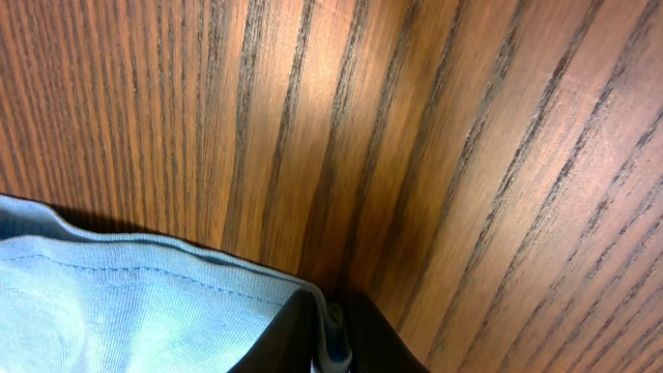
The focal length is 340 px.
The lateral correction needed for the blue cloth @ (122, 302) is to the left.
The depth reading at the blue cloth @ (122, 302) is 4 inches.
